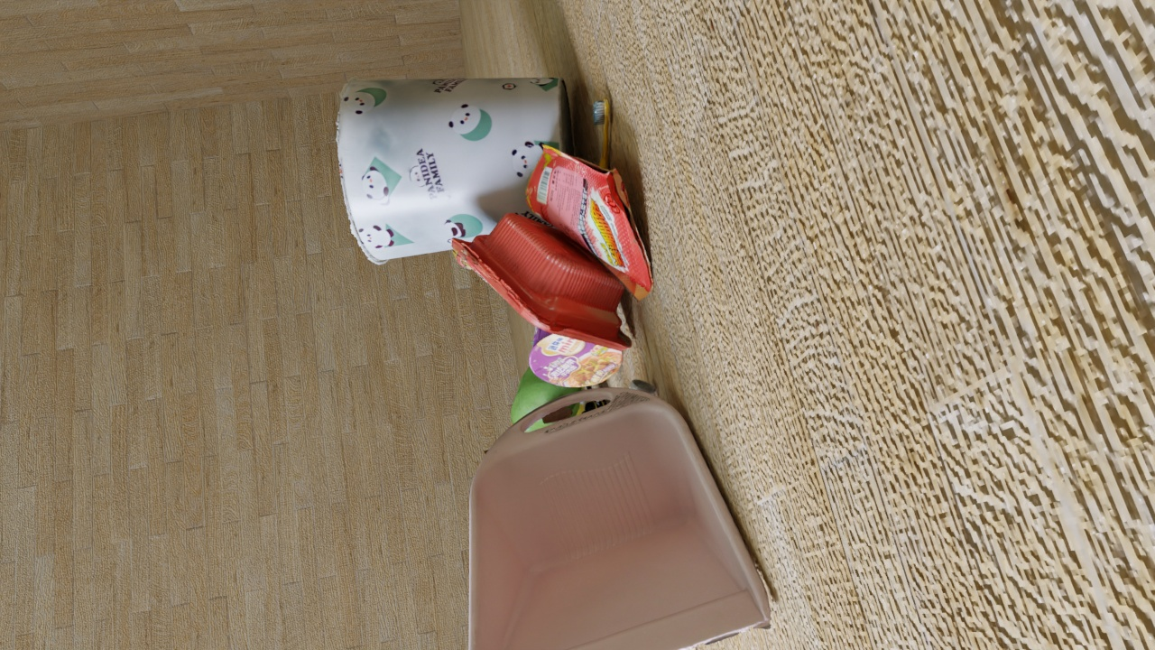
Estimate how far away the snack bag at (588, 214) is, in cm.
83.6
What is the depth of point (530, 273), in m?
0.852
